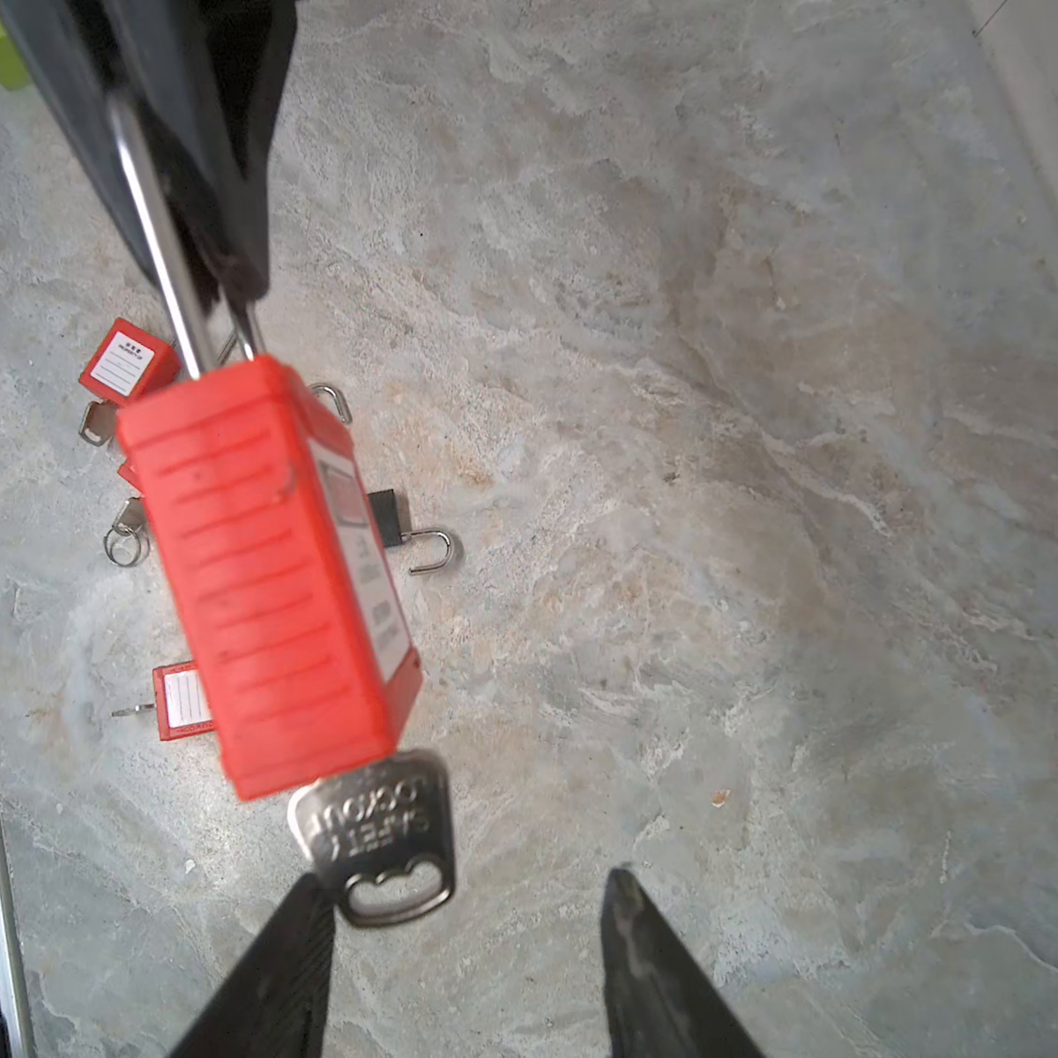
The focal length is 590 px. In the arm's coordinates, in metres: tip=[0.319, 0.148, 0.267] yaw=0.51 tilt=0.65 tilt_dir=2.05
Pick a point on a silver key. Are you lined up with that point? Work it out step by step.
Silver key: at (381, 838)
Where the gripper would land, going straight down: (444, 909)
Offset right in the picture ~ -0.010 m
Offset up in the picture ~ 0.011 m
Picture right, in the arm's axes = (cos(yaw), sin(yaw)) = (cos(0.51), sin(0.51)) = (0.873, 0.488)
Picture up, in the arm's axes = (-sin(yaw), cos(yaw)) = (-0.488, 0.873)
Move = offset right * picture right + offset up * picture up = -0.010 * (0.873, 0.488) + 0.011 * (-0.488, 0.873) = (-0.014, 0.005) m
New position = tip + move = (0.319, 0.148) + (-0.014, 0.005) = (0.305, 0.153) m
Distance to move = sqrt((-0.014)**2 + 0.005**2) = 0.015 m
Lined up (within 0.02 m)? 0.015 < 0.02, so yes
